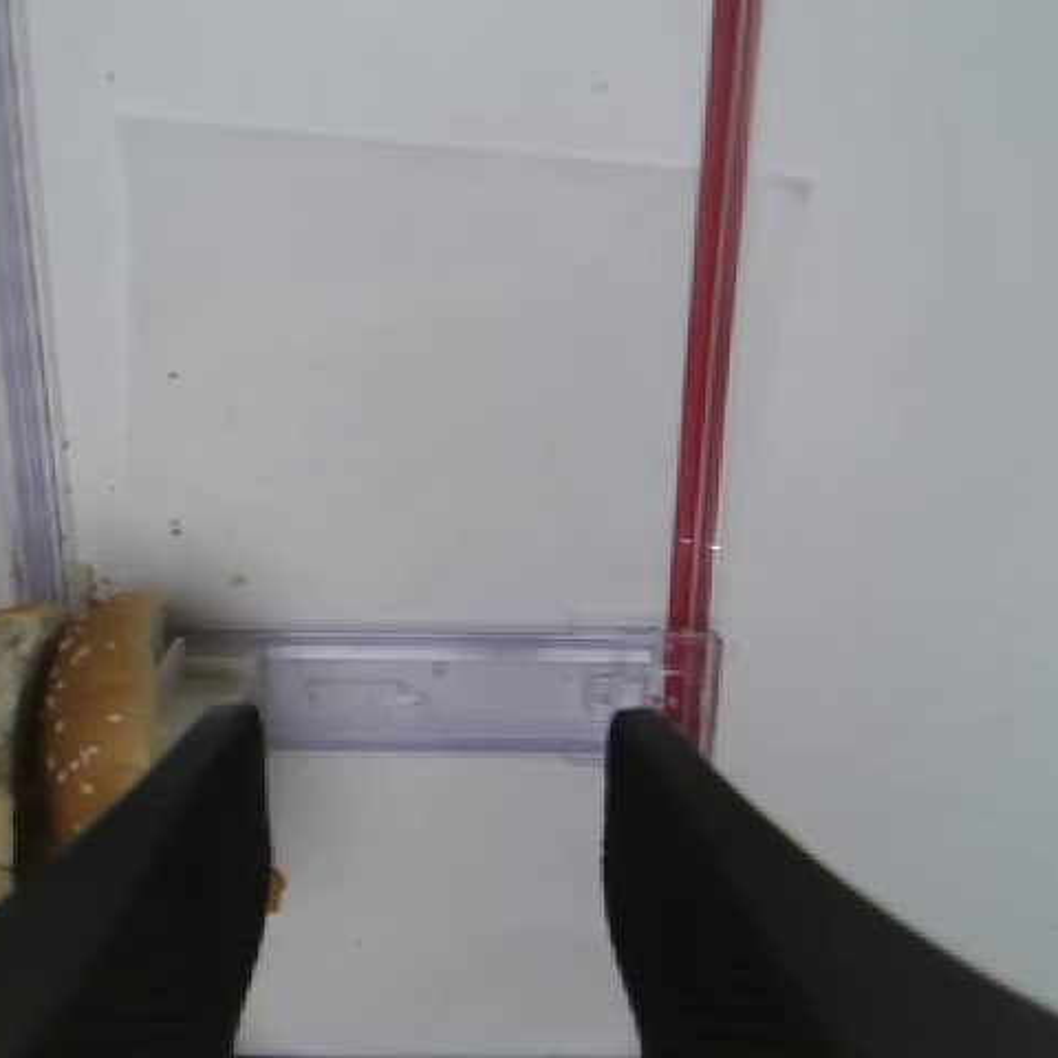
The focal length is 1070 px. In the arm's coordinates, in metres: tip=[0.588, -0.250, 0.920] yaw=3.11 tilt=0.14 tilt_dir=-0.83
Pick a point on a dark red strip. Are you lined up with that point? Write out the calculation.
Dark red strip: at (704, 384)
Going straight down, the gripper lands at: (491, 460)
Gap right in the image ≈ 0.049 m
Gap up in the image ≈ 0.020 m
Image right, in the arm's axes = (cos(yaw), sin(yaw)) = (cos(3.11), sin(3.11)) = (-1.000, 0.032)
Image up, in the arm's axes = (-sin(yaw), cos(yaw)) = (-0.032, -1.000)
Move = gap right * image right + gap up * image up = 0.049 * (-1.000, 0.032) + 0.020 * (-0.032, -1.000) = (-0.050, -0.018) m
New position = tip + move = (0.588, -0.250) + (-0.050, -0.018) = (0.538, -0.268) m
Distance to move = sqrt((-0.050)^2 + (-0.018)^2) = 0.053 m
Lined up (within 0.02 m)? 0.053 >= 0.02, so no
